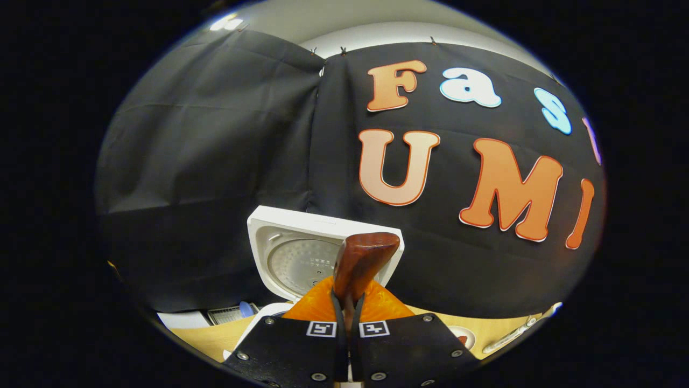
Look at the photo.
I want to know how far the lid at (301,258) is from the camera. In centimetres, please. Depth: 22.7 centimetres.
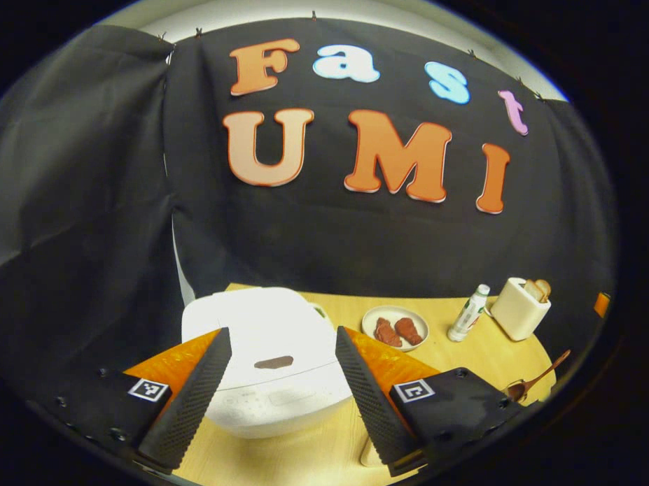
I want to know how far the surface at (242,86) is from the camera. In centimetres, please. Depth: 51.8 centimetres.
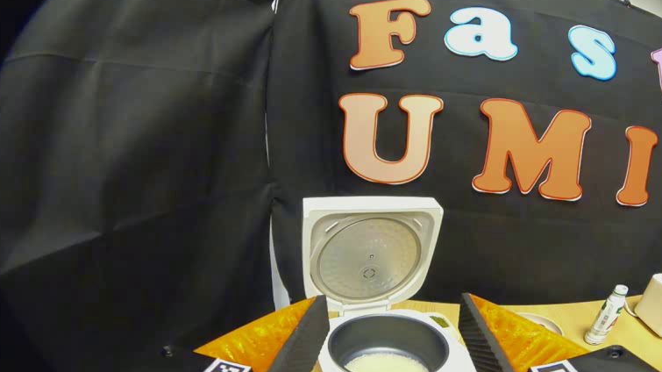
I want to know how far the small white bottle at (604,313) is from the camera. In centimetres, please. Depth: 34.0 centimetres.
